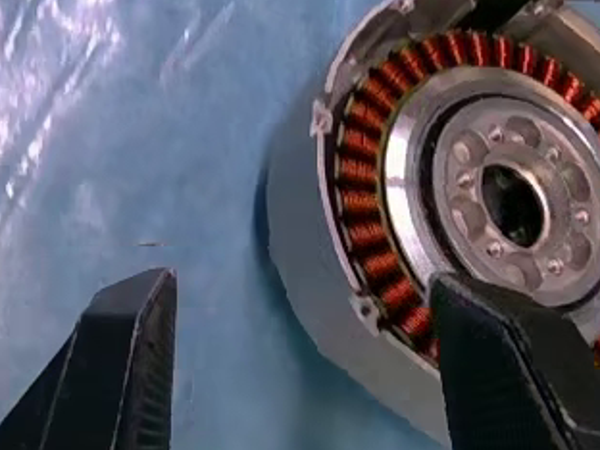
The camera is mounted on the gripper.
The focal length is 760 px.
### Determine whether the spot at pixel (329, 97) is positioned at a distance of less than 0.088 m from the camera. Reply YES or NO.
NO

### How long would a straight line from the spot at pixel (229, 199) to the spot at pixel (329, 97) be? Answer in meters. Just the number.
0.033

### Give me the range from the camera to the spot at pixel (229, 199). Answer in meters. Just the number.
0.163

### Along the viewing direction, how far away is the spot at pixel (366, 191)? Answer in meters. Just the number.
0.144

